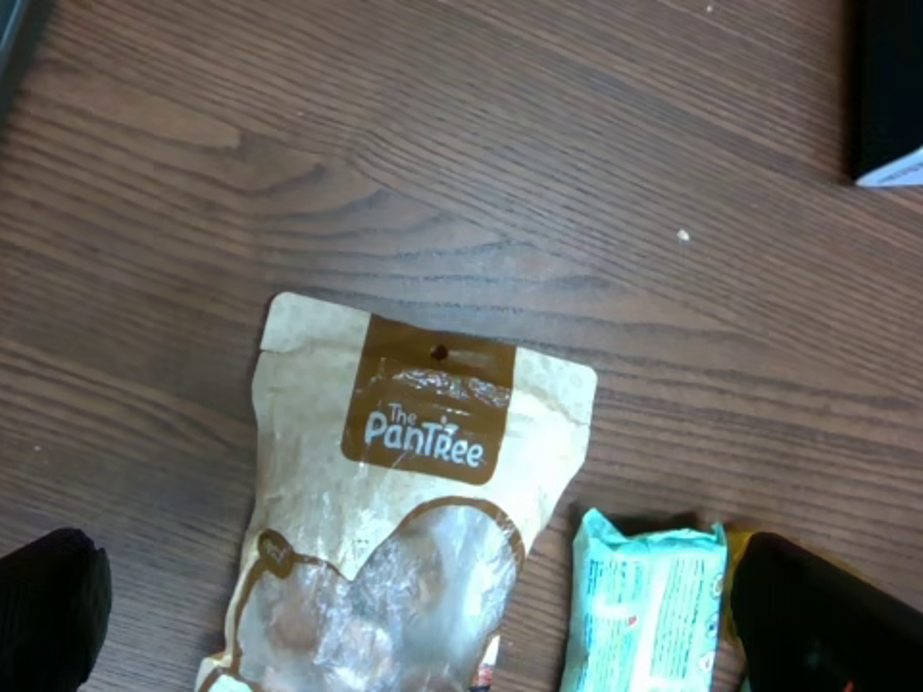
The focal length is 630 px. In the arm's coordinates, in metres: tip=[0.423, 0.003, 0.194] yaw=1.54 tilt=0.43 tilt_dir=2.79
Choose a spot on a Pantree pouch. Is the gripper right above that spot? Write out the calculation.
Pantree pouch: pixel (424, 423)
Going straight down, the gripper lands at: (341, 405)
Offset right in the image ≈ 0.035 m
Offset up in the image ≈ -0.008 m
Image right, in the arm's axes = (cos(yaw), sin(yaw)) = (cos(1.54), sin(1.54)) = (0.031, 1.000)
Image up, in the arm's axes = (-sin(yaw), cos(yaw)) = (-1.000, 0.031)
Move = offset right × image right + offset up × image up = 0.035 × (0.031, 1.000) + (-0.008) × (-1.000, 0.031) = (0.009, 0.035) m
New position = tip + move = (0.423, 0.003) + (0.009, 0.035) = (0.432, 0.038) m
Length of the move = √(0.009² + 0.035²) = 0.036 m
Lined up (within 0.02 m)? 0.036 ≥ 0.02, so no
